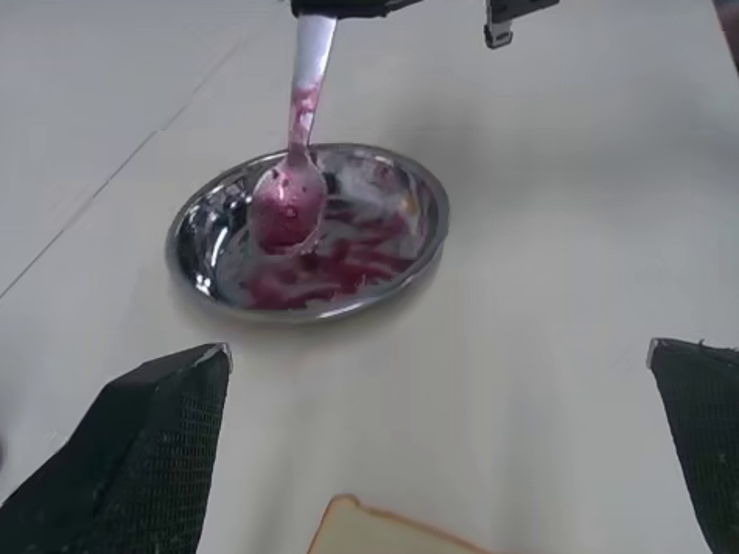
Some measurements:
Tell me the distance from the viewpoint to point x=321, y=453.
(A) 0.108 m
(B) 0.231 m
B
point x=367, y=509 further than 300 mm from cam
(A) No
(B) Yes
A
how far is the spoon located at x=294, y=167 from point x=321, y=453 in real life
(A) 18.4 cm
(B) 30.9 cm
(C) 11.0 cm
C
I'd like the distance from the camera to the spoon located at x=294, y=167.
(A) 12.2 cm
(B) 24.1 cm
B
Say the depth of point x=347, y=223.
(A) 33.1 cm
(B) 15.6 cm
A
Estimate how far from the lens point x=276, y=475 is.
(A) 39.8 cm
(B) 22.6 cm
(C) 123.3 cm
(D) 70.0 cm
B
